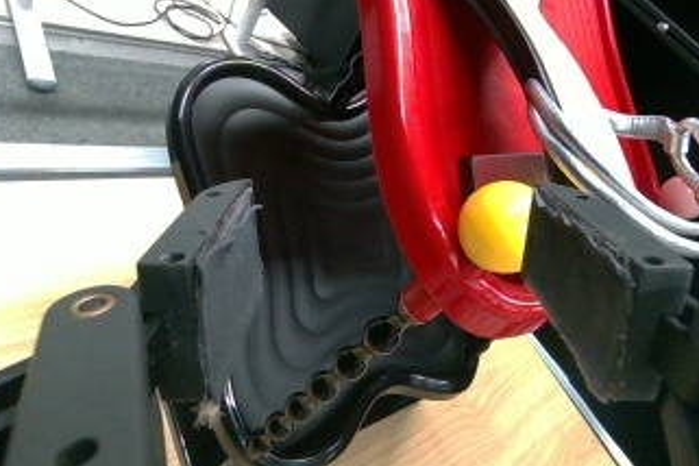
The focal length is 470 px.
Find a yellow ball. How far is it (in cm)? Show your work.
Pixel: (497, 207)
Edge pixels: (486, 269), (499, 181)
Apparent span = √((499 - 486)² + (269 - 181)²) = 89 px
Actual span ≈ 3.1 cm
Depth = focal length · actual span / apparent span = 470 · 3.1 / 89 = 16.4 cm
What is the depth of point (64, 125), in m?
1.282
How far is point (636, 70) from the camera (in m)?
1.103
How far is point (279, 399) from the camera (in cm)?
33.8
